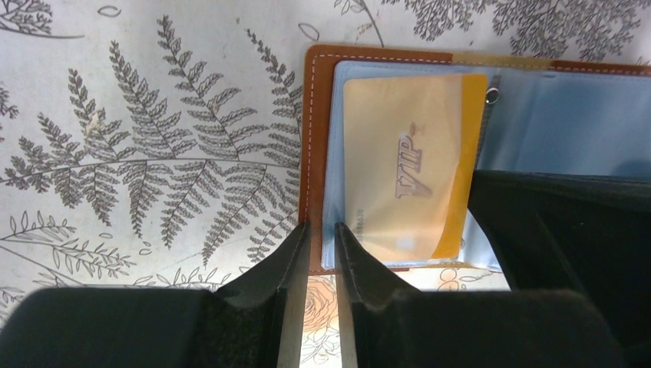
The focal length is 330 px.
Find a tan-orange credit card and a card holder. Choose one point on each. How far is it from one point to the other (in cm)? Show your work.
Tan-orange credit card: pixel (412, 115), depth ≈ 12.9 cm
Card holder: pixel (566, 96), depth ≈ 14.0 cm
Offset in the image plane ≈ 7.0 cm
Depth offset = 14.0 − 12.9 = 1.1 cm
Distance = √(offset in the image plane² + depth offset²) = √(7.0² + 1.1²) = 7.1 cm
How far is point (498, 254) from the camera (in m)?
0.136
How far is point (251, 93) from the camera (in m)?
0.127
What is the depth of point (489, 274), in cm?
18.4
